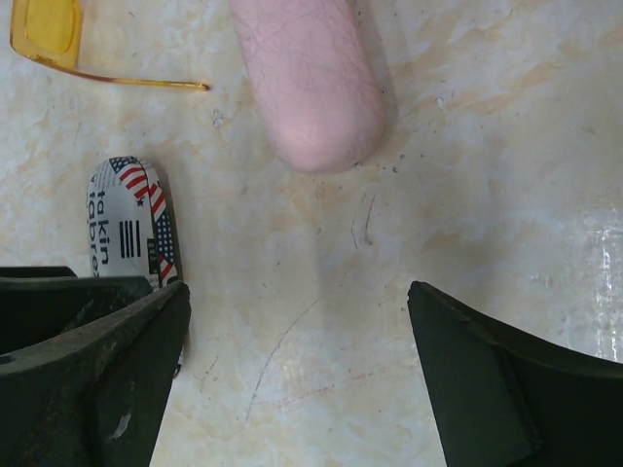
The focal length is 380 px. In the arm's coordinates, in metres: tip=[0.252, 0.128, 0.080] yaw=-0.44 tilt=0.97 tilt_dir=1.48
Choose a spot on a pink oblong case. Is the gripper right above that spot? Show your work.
Pink oblong case: pixel (306, 78)
Where the gripper would land: (359, 274)
Gap right in the image ≈ -0.013 m
Gap up in the image ≈ 0.096 m
Image right, in the arm's axes = (cos(yaw), sin(yaw)) = (cos(-0.44), sin(-0.44)) = (0.905, -0.426)
Image up, in the arm's axes = (-sin(yaw), cos(yaw)) = (0.426, 0.905)
Move = gap right × image right + gap up × image up = -0.013 × (0.905, -0.426) + 0.096 × (0.426, 0.905) = (0.029, 0.092) m
Goal = tip + move = (0.252, 0.128) + (0.029, 0.092) = (0.281, 0.220) m
Distance to move = √(0.029² + 0.092²) = 0.096 m
Lined up (within 0.02 m)? 0.096 ≥ 0.02, so no
